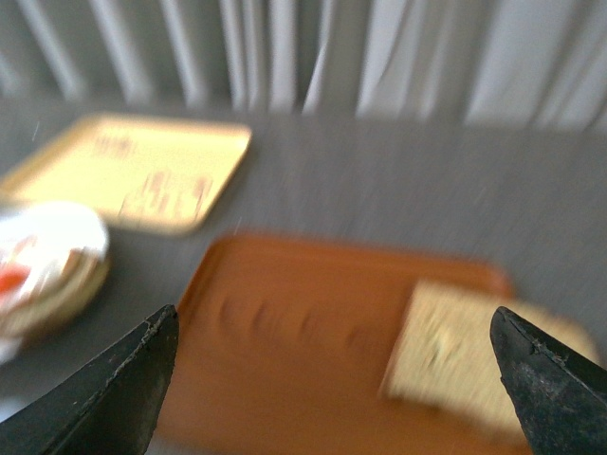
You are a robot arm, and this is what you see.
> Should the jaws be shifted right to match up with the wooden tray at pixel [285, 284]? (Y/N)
N.
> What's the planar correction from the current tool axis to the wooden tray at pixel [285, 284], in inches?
Left: 1.1 inches; down: 6.4 inches.
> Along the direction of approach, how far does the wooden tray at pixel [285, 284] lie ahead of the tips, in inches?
8.8 inches.
